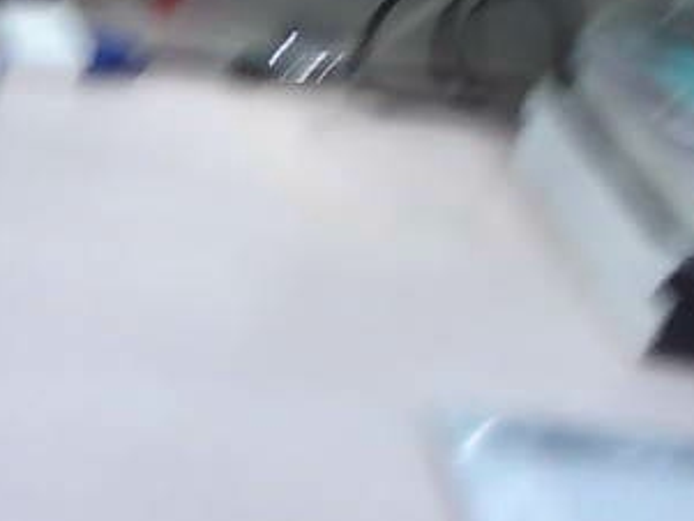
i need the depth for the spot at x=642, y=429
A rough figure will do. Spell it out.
four hundred fifty-nine millimetres
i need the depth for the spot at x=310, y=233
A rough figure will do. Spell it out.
five hundred five millimetres
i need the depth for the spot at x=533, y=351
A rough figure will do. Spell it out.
four hundred eighty-two millimetres
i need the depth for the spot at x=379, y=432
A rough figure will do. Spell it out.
three hundred ninety-eight millimetres
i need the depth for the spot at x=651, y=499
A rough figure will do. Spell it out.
four hundred eighteen millimetres
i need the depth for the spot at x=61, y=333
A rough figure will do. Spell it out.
three hundred eighty-seven millimetres
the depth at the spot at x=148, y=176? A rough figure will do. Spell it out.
five hundred three millimetres
